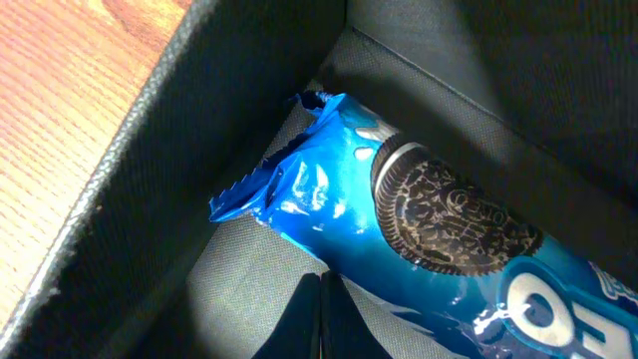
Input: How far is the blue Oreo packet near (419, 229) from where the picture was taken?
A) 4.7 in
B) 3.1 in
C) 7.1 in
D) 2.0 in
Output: B
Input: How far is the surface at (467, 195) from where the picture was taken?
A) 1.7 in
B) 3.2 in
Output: B
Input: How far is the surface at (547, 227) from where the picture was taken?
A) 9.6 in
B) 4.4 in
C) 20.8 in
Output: B
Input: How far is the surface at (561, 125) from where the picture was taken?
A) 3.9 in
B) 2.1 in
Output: A
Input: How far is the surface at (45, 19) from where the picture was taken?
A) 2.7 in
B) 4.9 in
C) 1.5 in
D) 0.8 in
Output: B
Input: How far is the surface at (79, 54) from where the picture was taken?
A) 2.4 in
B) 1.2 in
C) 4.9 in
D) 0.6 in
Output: C
